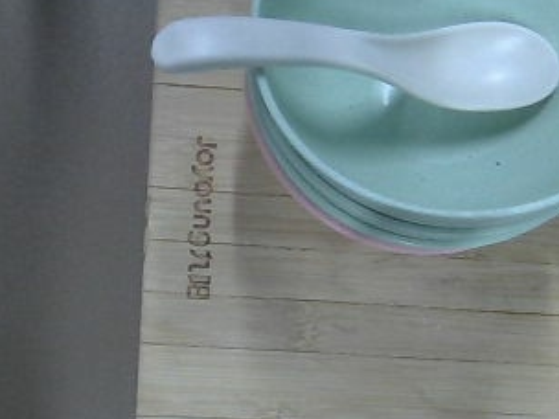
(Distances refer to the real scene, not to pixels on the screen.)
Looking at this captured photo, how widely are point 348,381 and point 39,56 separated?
0.196 metres

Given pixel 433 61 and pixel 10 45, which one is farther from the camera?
pixel 10 45

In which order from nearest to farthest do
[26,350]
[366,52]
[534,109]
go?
[366,52], [534,109], [26,350]

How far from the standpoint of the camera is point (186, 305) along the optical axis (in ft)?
1.181

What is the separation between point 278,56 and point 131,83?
12.3 centimetres

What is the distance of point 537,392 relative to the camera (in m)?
0.378

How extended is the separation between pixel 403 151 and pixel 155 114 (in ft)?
0.365

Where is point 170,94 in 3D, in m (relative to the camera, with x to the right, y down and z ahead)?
(-0.047, -0.049, 0.371)

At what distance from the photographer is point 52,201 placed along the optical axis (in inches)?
14.48

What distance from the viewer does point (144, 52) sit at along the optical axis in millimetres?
381

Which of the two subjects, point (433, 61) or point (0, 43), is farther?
point (0, 43)

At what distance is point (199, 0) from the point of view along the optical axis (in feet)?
1.242

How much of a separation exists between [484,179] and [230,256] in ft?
0.367

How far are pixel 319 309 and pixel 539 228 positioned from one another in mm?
106

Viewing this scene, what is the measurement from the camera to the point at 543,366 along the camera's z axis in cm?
38.0

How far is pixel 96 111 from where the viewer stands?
1.230ft

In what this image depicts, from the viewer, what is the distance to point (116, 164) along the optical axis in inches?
14.69

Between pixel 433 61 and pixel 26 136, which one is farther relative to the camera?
pixel 26 136

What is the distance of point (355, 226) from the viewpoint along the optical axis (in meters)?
0.298

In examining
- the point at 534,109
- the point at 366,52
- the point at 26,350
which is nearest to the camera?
the point at 366,52

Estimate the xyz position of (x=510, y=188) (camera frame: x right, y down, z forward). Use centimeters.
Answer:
(8.0, -0.7, 30.3)

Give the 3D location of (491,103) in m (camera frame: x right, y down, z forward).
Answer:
(0.076, -0.037, 0.316)

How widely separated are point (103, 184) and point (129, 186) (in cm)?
1.1
